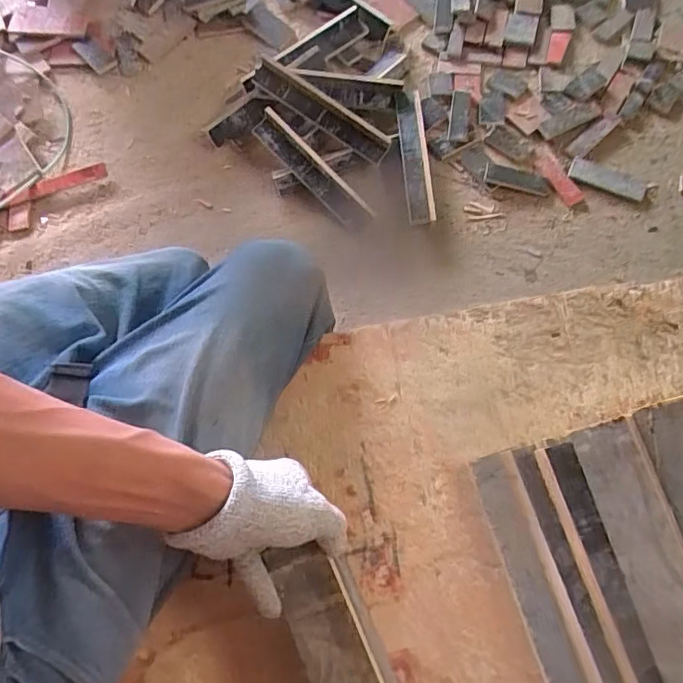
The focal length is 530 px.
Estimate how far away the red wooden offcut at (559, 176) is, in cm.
128.4
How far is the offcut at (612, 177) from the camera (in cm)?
125.7
